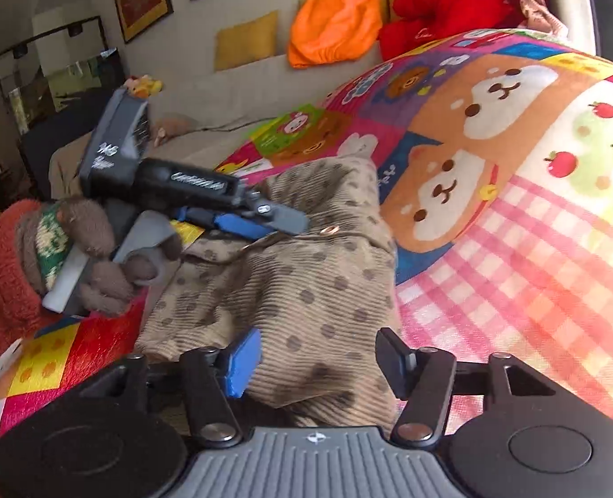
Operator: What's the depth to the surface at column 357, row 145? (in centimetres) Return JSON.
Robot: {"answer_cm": 52.1}
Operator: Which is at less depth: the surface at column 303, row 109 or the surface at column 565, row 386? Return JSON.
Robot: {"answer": "surface at column 565, row 386"}
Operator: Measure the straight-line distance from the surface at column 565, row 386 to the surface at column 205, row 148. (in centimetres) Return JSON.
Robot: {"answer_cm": 126.4}
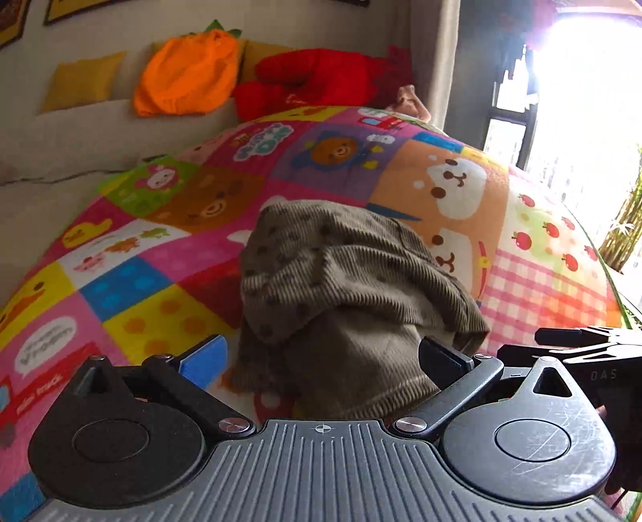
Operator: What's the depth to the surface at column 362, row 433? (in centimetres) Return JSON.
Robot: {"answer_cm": 6.0}
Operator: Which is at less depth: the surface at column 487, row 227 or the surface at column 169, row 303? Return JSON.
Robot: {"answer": "surface at column 169, row 303"}
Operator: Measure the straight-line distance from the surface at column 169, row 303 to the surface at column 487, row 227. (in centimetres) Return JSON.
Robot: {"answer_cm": 40.3}
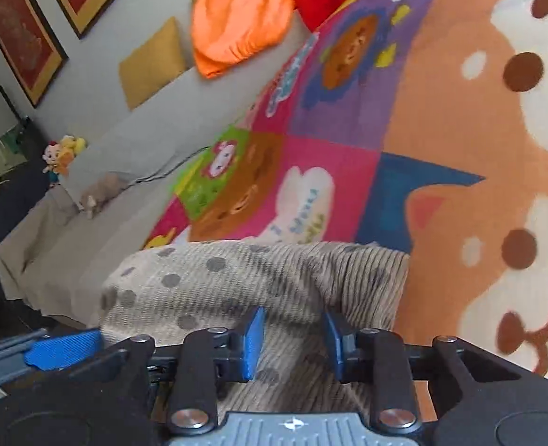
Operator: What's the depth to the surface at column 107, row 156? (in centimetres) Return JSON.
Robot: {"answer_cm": 156.4}
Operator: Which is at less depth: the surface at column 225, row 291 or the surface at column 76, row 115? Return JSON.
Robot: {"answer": "surface at column 225, row 291"}
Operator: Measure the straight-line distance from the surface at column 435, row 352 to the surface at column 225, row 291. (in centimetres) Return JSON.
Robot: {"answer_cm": 7.9}
